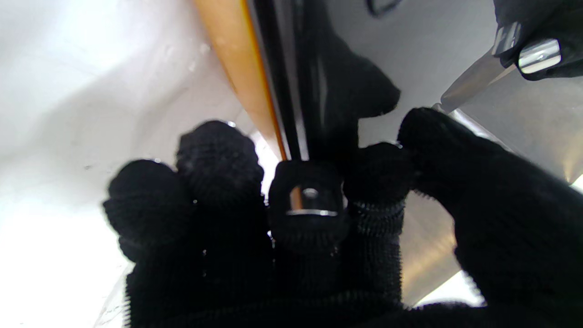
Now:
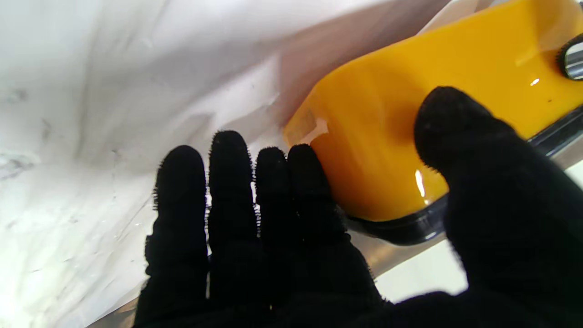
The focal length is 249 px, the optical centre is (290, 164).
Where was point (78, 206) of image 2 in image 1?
out of view
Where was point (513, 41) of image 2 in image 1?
out of view
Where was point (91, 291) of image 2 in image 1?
out of view
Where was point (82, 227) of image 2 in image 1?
out of view
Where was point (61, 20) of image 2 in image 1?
out of view
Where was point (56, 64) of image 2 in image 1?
out of view
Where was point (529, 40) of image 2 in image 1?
out of view
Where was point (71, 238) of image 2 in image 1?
out of view
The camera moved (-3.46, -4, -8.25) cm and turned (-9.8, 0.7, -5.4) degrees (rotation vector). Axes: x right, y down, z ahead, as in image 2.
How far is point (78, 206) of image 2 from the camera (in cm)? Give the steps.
In image 1: out of view, so can't triangulate
Depth by eye: about 14.1 cm
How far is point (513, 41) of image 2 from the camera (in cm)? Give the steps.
In image 1: out of view, so can't triangulate
Depth by eye: about 12.3 cm
